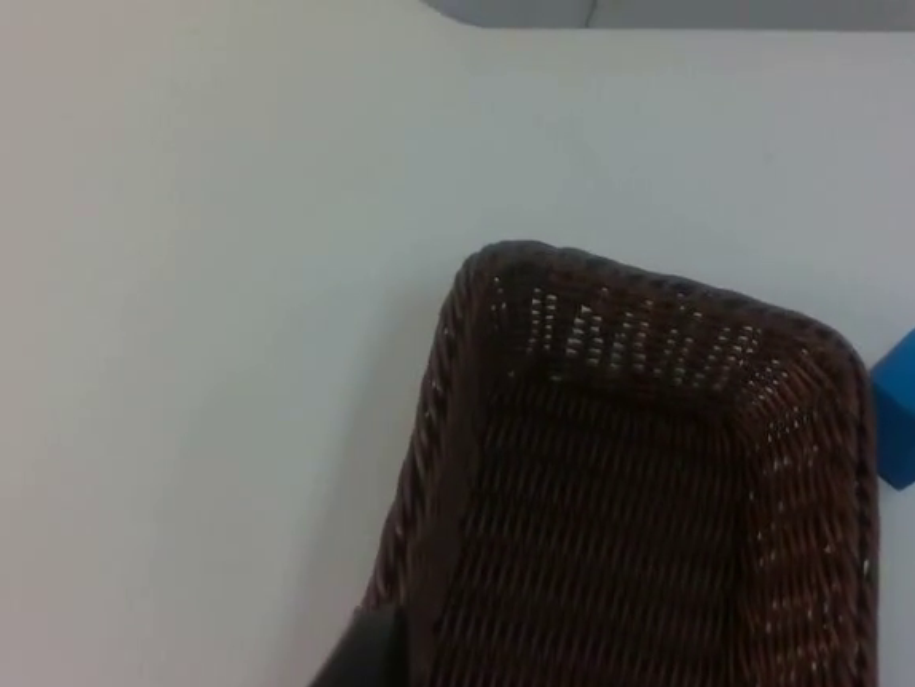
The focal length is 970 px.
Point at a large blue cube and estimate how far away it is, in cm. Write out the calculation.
Location: (907, 405)
Opposite edges: (905, 333), (905, 486)
Size in pixels = 486 - 333 = 153 px
Actual size ≈ 7.5 cm
Distance = focal length * actual size / size in pixels = 970 * 7.5 / 153 = 47.5 cm
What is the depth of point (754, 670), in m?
0.41
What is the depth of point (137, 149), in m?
0.52
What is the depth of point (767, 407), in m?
0.47
